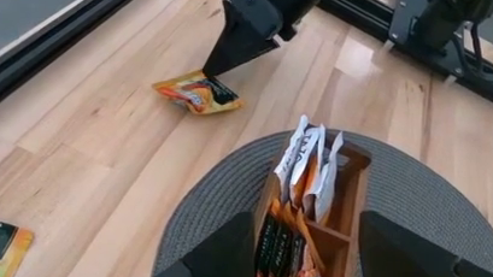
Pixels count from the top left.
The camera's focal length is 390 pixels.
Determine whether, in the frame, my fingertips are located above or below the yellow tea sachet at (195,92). The fingertips appear below the yellow tea sachet at (195,92) in the frame.
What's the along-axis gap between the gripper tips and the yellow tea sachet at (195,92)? About 0.288 meters, forward only.
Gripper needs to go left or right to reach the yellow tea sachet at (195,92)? It's left for the yellow tea sachet at (195,92).
